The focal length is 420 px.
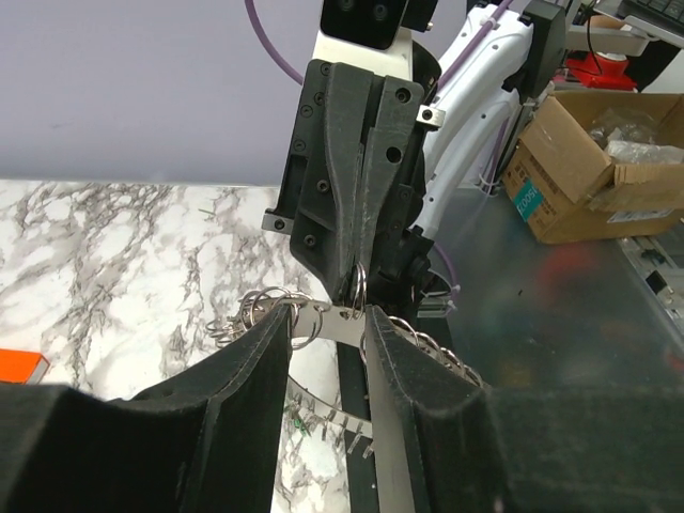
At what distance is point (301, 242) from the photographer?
0.733 feet

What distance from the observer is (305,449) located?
18.41 inches

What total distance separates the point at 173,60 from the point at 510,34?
49.3 cm

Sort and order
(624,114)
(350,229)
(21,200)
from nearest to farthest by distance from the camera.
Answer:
(350,229) → (21,200) → (624,114)

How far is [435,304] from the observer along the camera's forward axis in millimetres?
618

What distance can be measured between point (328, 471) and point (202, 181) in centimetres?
57.2

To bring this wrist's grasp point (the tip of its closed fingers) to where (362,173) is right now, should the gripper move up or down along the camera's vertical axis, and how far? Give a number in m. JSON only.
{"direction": "up", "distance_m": 0.060}

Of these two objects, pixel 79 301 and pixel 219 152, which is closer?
pixel 79 301

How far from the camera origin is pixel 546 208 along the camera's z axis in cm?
71.3

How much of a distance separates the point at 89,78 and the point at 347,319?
694mm

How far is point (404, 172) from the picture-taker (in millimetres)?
239

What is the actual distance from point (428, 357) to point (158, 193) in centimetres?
72.7

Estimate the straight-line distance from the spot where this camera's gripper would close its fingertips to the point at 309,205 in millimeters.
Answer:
87

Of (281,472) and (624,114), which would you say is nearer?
(281,472)

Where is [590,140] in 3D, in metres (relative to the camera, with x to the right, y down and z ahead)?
(0.361, -0.178, 0.610)

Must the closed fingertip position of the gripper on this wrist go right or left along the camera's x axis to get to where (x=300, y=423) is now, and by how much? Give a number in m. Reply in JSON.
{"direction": "left", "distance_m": 0.045}

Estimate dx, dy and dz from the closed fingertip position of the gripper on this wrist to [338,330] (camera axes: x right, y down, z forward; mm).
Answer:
(4, 8, 13)

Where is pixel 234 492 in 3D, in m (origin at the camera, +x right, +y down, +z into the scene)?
(-0.020, 0.042, 0.075)

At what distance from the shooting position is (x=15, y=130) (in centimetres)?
69.1

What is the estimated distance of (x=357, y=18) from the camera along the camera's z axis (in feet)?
0.706

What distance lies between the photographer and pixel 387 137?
204 mm

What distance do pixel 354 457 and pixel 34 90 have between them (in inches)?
28.24

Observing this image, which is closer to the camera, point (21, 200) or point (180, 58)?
point (180, 58)

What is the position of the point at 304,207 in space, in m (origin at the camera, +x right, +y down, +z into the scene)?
(-0.021, -0.028, 0.220)

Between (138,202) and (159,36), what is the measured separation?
0.260 metres

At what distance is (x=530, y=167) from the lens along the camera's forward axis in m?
0.733

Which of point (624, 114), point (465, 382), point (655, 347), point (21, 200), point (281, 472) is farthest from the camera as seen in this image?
point (624, 114)
